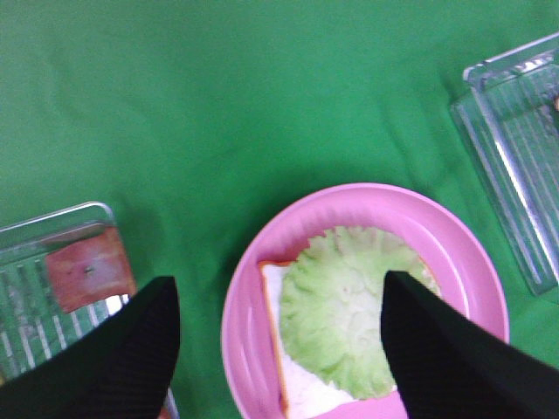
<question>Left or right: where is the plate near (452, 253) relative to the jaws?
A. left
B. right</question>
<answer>B. right</answer>
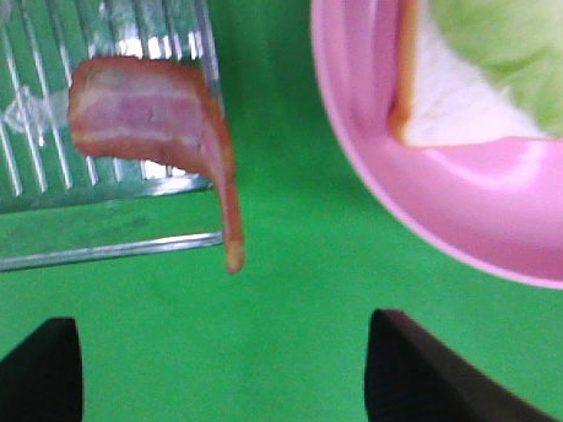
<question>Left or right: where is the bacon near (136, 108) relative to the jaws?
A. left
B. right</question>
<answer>A. left</answer>
